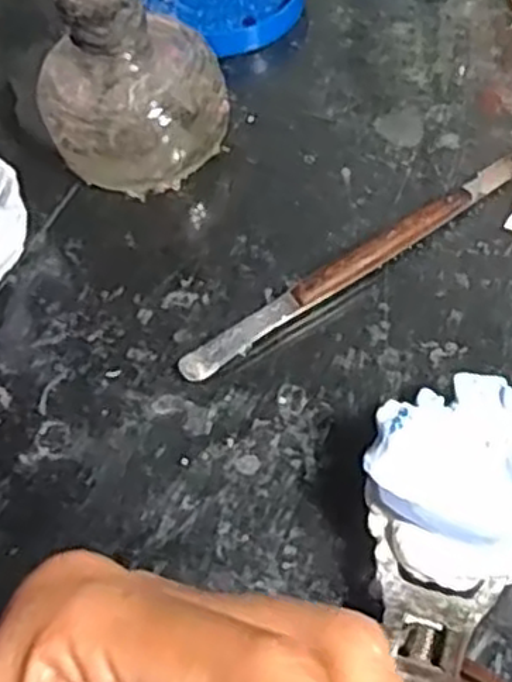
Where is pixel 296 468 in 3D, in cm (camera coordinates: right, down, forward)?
(1.4, 4.3, 29.9)

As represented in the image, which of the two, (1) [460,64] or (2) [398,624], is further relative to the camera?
(1) [460,64]

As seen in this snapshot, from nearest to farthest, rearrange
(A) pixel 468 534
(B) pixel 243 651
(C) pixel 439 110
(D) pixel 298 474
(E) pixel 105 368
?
(B) pixel 243 651
(A) pixel 468 534
(D) pixel 298 474
(E) pixel 105 368
(C) pixel 439 110

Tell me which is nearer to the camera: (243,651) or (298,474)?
(243,651)

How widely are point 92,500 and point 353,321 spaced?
0.111m

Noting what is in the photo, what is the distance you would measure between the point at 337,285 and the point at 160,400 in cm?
7.8

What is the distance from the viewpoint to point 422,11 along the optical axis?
1.353 ft

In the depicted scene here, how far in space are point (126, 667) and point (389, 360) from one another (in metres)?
0.197

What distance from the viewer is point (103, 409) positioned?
325 millimetres

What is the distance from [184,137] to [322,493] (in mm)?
164

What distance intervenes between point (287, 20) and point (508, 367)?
21.8 centimetres

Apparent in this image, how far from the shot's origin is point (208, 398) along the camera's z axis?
0.320 m

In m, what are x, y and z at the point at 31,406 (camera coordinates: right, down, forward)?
(-0.080, 0.023, 0.330)

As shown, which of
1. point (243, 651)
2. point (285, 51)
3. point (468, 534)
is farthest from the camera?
point (285, 51)

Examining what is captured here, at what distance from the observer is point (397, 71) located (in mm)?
396

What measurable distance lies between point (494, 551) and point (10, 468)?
169mm

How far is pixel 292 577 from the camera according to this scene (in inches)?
11.10

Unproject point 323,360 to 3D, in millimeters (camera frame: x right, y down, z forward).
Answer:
(25, 7, 320)

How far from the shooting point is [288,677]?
12.4cm

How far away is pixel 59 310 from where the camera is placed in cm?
35.2

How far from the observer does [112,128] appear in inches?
13.56

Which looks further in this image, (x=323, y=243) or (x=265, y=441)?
(x=323, y=243)

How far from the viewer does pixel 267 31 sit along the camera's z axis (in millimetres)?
419
